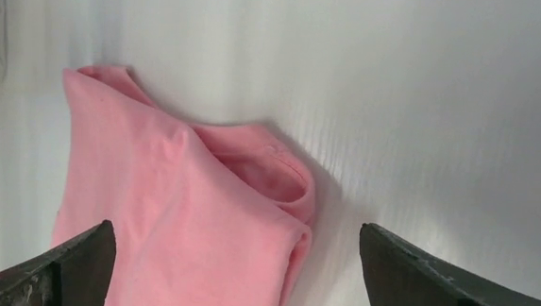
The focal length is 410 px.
the depth at the surface at (492, 176)?
Answer: 15.9 cm
I'd like the distance from the camera to the surface at (266, 252).
Answer: 19.3 cm
How much farther than the surface at (530, 30) is the surface at (98, 49) from the camera?
Answer: 17.9 cm
Compared with the surface at (164, 138), is the surface at (346, 169) farther from the camera?
Answer: Nope
Camera-to-surface at (348, 85) range?
Answer: 19.5 cm
